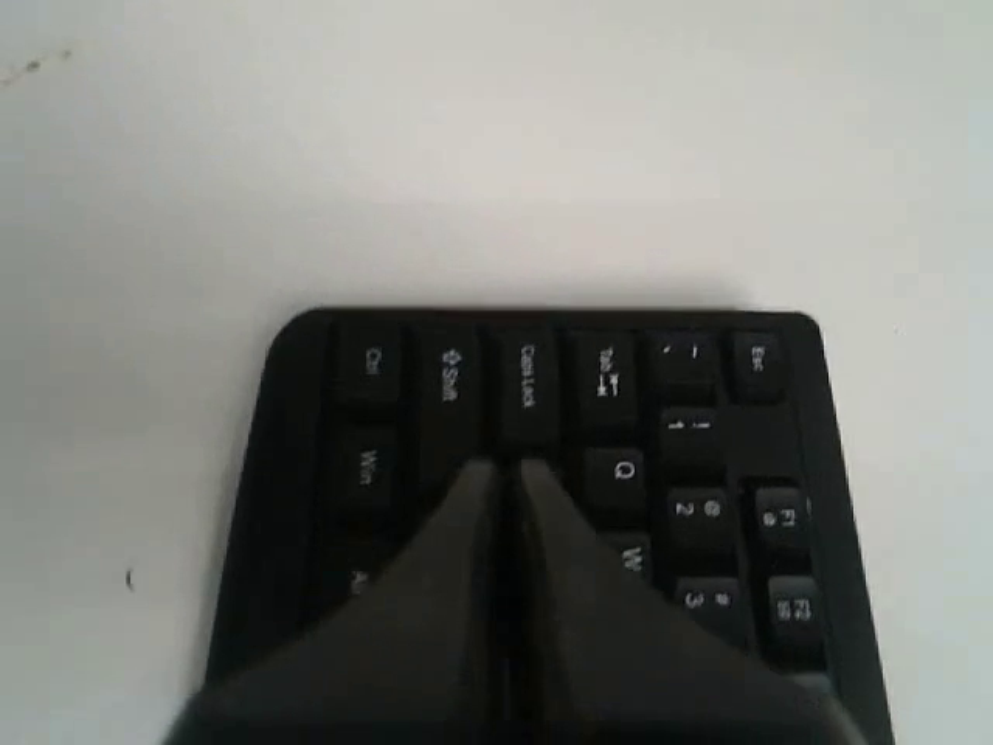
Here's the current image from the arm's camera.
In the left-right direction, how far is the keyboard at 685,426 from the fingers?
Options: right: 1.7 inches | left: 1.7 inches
right: 1.7 inches
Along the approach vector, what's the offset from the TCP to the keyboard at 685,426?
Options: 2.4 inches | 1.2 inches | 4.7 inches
2.4 inches
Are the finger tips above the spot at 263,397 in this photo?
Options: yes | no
no
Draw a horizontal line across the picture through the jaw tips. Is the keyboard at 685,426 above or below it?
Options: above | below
above
